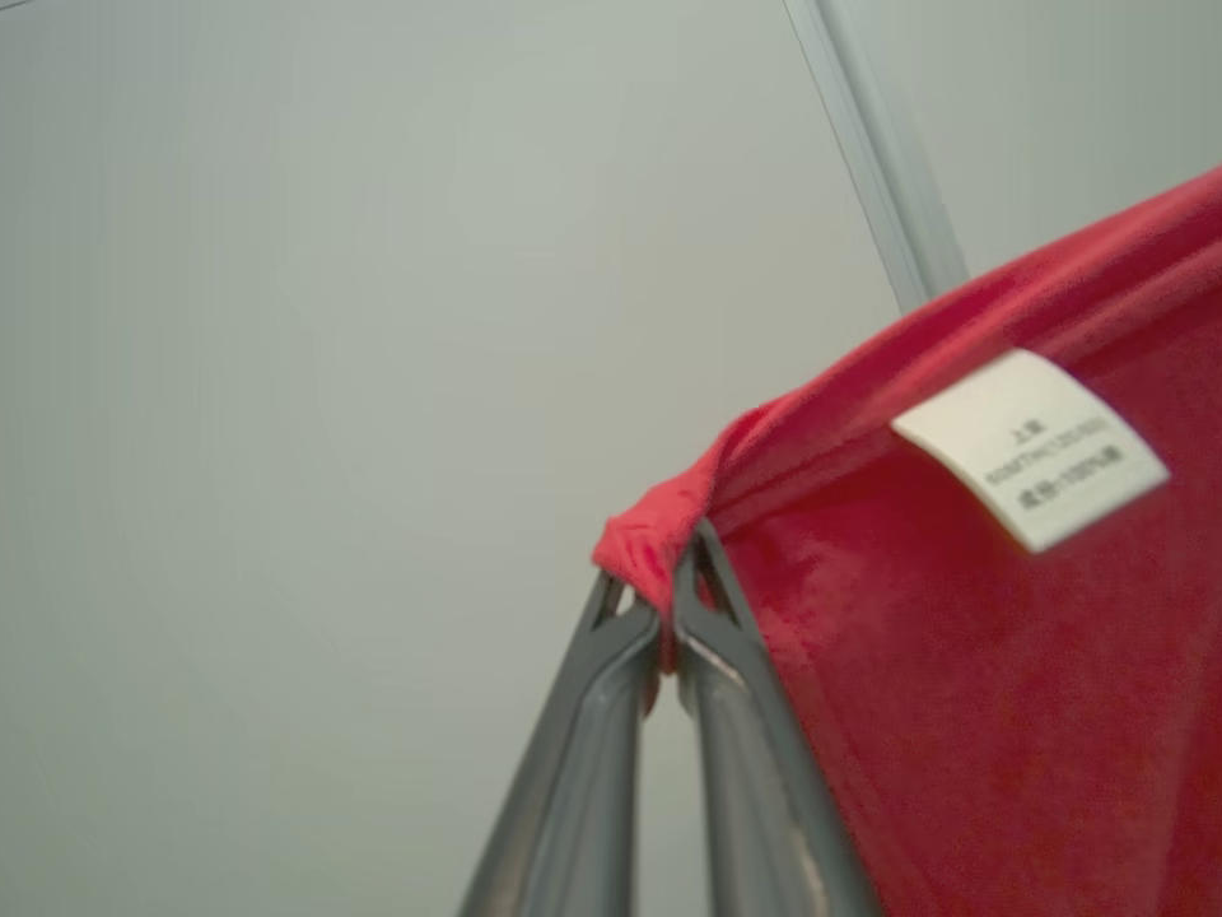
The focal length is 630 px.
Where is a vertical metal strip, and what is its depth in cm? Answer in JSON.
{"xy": [889, 170], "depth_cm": 47.0}
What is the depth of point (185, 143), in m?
0.393
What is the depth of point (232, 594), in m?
0.403
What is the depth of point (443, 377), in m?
0.424
